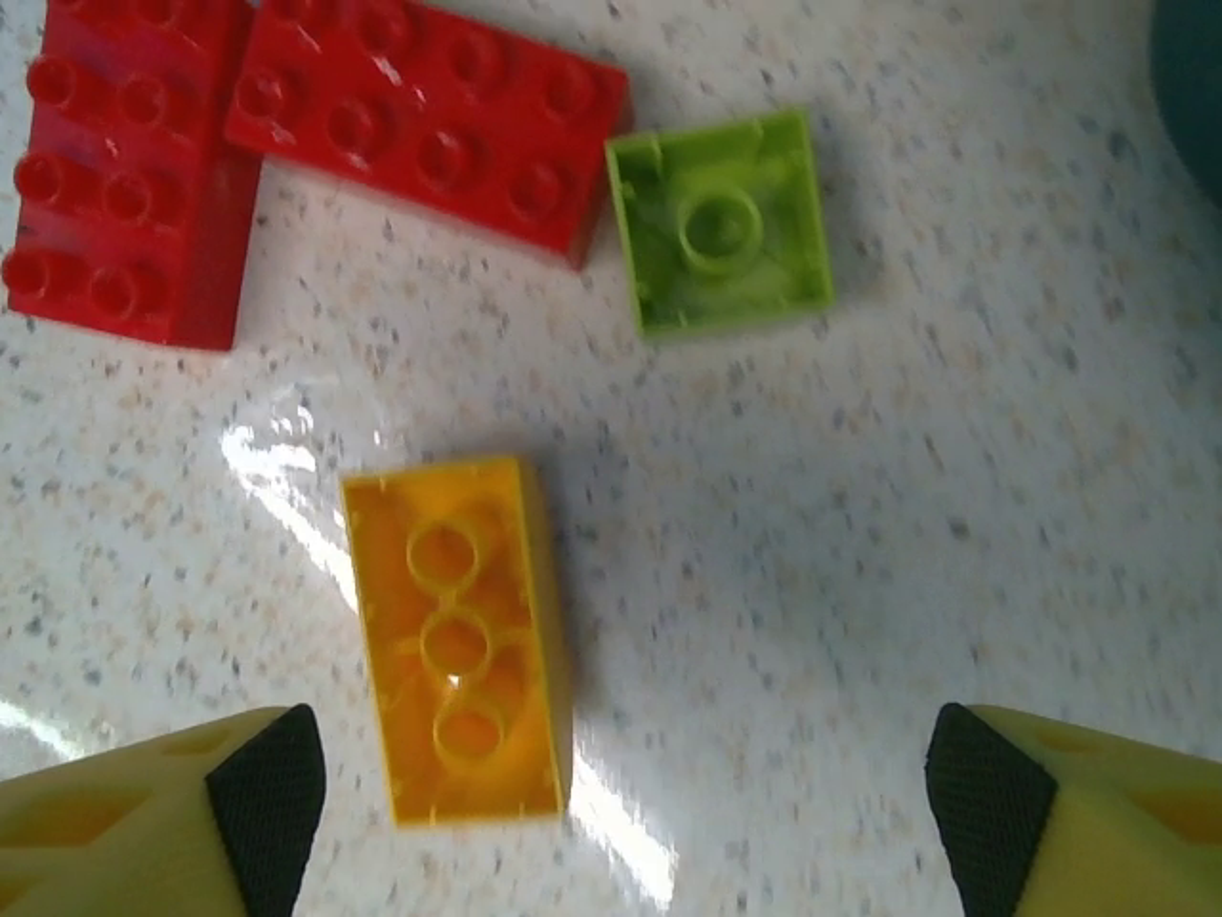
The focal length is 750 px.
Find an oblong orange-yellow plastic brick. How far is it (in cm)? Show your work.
Position in the image: (459, 639)
Edge pixels: (438, 464), (491, 820)
Size in the image = √((491 - 438)² + (820 - 464)²) = 360 px
Real size ≈ 6.3 cm
Distance from the camera = focal length · real size / size in the image = 750 · 6.3 / 360 = 13.1 cm
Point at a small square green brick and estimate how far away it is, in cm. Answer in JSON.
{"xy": [718, 220], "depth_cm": 12.2}
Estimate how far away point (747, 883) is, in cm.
15.0
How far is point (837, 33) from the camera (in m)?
0.135
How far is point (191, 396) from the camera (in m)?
0.151
